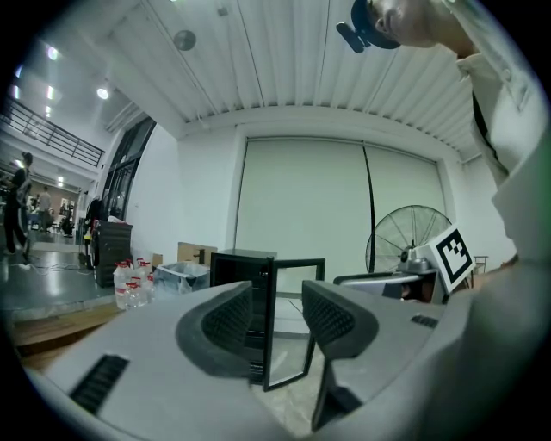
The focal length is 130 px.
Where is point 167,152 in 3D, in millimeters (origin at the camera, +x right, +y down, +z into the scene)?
(-1895, -1139, 1736)

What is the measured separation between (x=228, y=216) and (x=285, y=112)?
1.556m

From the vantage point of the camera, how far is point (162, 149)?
5.822ft

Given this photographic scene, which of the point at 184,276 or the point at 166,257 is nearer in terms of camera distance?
the point at 184,276

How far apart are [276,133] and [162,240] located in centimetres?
224.3

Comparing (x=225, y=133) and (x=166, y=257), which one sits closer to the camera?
(x=166, y=257)

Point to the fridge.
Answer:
(232, 268)

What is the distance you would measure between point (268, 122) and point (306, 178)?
939 millimetres

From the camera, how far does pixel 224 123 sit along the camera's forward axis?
1.567m

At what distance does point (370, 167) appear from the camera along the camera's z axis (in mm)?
1479

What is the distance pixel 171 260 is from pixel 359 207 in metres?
2.524

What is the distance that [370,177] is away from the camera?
4.789 ft

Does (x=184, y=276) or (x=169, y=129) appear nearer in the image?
(x=184, y=276)

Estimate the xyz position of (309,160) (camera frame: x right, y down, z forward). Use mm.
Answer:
(446, -755, 1599)

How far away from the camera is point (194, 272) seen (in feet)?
3.977

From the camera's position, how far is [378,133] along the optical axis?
135.8 cm

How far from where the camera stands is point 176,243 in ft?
4.750

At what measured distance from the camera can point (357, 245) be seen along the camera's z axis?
1.366 metres
